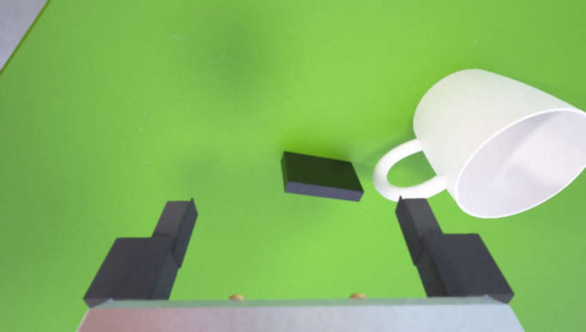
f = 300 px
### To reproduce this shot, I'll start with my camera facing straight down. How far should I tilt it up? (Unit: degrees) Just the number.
38

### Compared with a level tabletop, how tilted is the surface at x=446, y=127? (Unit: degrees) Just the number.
87

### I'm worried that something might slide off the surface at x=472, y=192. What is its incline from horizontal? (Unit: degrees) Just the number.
87

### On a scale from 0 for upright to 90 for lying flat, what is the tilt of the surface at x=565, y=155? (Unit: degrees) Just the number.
1

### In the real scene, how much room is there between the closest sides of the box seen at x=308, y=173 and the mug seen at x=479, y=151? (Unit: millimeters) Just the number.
10

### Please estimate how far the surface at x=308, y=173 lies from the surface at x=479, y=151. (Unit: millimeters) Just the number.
145

